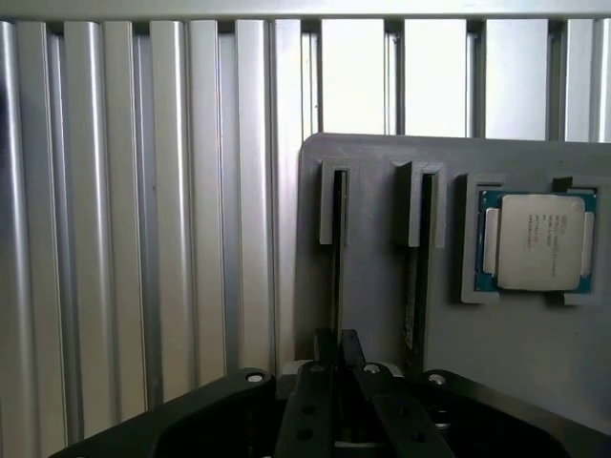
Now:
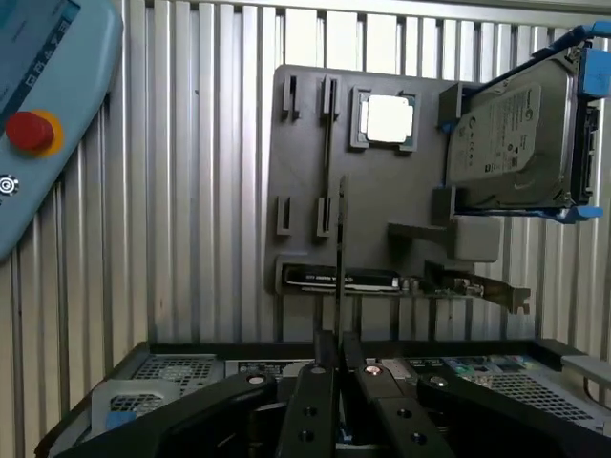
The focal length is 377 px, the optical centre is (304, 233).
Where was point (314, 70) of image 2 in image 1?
[381, 142]
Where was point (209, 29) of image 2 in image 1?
[172, 67]
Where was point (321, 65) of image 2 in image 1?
[392, 125]
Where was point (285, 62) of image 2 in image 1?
[323, 127]
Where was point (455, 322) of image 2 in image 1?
out of view
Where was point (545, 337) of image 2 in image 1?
out of view
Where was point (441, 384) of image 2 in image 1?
on the gripper
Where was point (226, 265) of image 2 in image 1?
out of view
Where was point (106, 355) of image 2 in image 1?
out of view
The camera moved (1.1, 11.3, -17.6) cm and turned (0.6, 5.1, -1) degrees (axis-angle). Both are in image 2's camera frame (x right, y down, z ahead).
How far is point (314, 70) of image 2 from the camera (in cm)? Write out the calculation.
Match in image 1: (381, 142)
Lens distortion: small
With the camera's turn undone = (381, 142) rotated by (-0.6, -5.1, 1) degrees = (348, 148)
Shift in y = 148 - 70 = 78 px
Pixels from centre = 148 - 233 = -85 px
Depth = (focal length · move down - pixels from centre · move ahead) / shift = (377 · 11.3 - (-85) · (-17.6)) / 78 = (4260.1 - 1496) / 78 = 2764.1 / 78 = 35.4 cm
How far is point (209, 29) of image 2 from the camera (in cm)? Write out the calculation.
Match in image 1: (172, 67)
Lens distortion: small
With the camera's turn undone = (172, 67) rotated by (-0.6, -5.1, 1) degrees = (137, 63)
Shift in x = 137 - 209 = -72 px
Pixels from centre = 137 - 304 = -167 px
Depth = (focal length · move right - pixels from centre · move ahead) / shift = (377 · 1.1 - (-167) · (-17.6)) / (-72) = (414.7 - 2939.2) / (-72) = -2524.5 / (-72) = 35.1 cm
